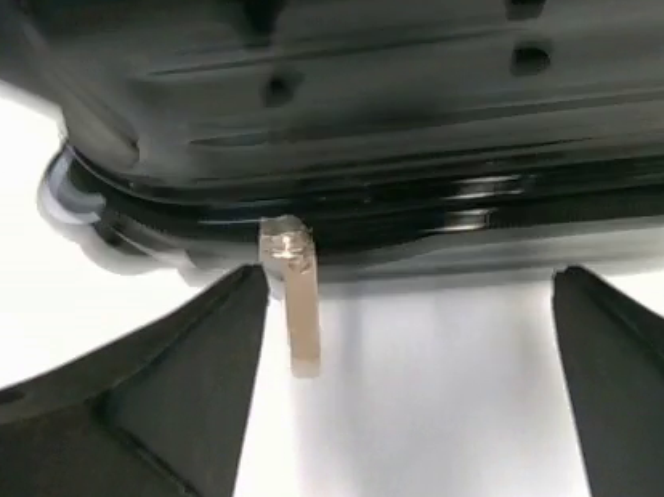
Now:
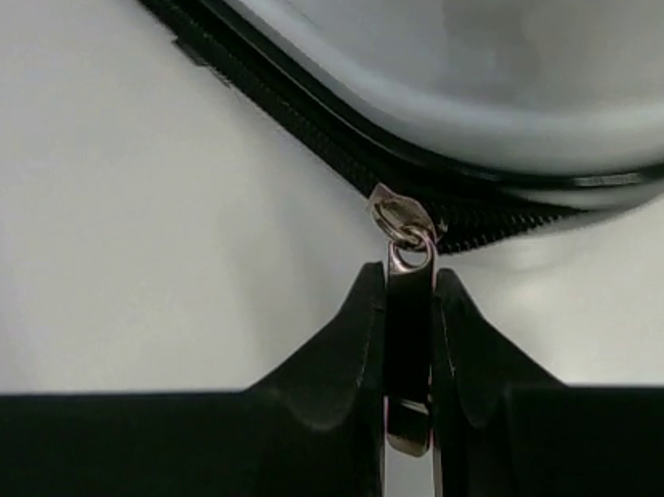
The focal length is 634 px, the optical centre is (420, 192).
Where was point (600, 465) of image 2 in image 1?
on the gripper
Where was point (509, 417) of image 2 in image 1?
on the gripper
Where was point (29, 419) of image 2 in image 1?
on the gripper
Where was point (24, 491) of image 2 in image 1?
on the gripper
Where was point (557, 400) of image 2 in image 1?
on the gripper
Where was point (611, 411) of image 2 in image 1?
on the gripper
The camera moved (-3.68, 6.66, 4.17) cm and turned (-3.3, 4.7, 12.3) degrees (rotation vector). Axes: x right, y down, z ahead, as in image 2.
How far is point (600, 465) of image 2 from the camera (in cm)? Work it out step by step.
Match in image 1: it moves with the camera, so can't triangulate
Depth ≈ 3.2 cm
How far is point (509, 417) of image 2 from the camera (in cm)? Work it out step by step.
Match in image 1: it moves with the camera, so can't triangulate
Depth ≈ 4.1 cm
